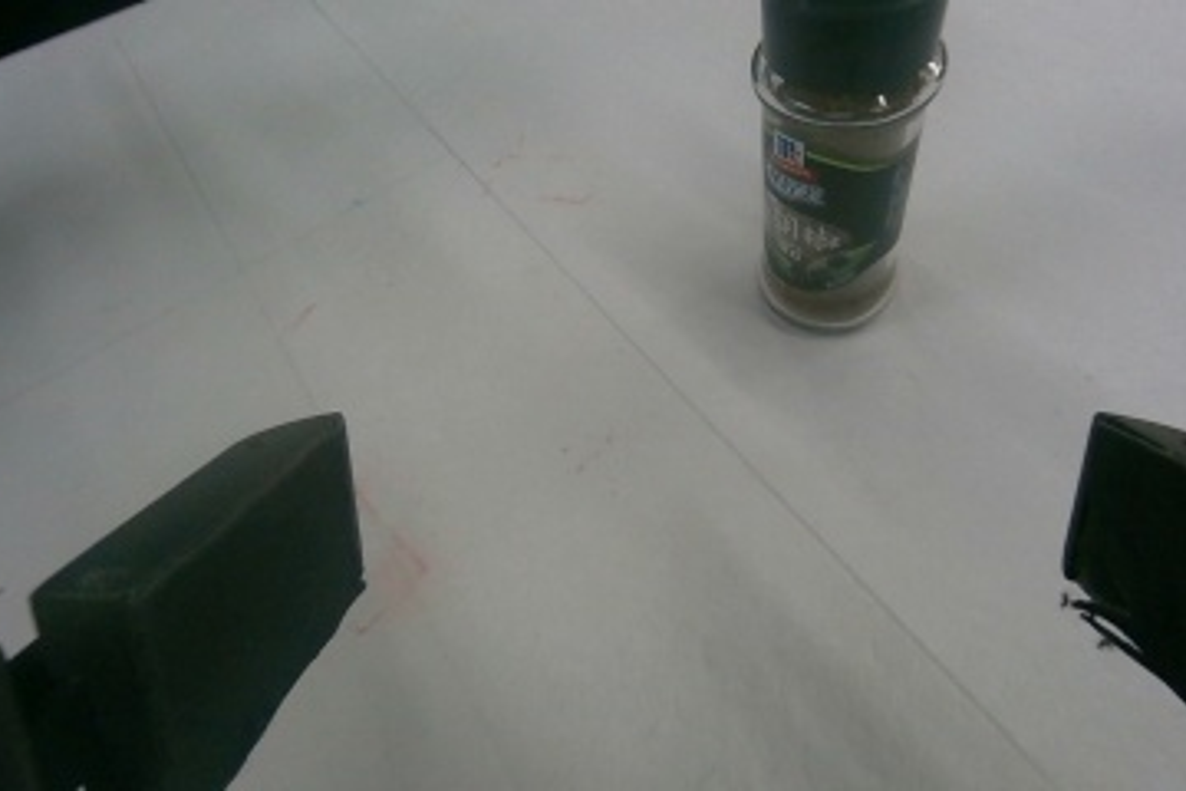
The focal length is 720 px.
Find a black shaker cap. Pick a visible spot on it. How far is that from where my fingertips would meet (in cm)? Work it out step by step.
Where the fingertips would meet: at (701, 436), depth ≈ 11.2 cm
Black shaker cap: at (841, 44), depth ≈ 13.7 cm
Forward = object depth - fingertip depth = 13.7 - 11.2 = 2.5 cm
Right of the fingertips ≈ 2.9 cm
Down from the fingertips ≈ -7.4 cm
Distance = √(forward² + right² + down²) = √(2.5² + 2.9² + (-7.4)²) = 8.3 cm
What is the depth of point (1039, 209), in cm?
22.6
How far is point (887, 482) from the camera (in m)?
0.185
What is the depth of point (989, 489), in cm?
18.0
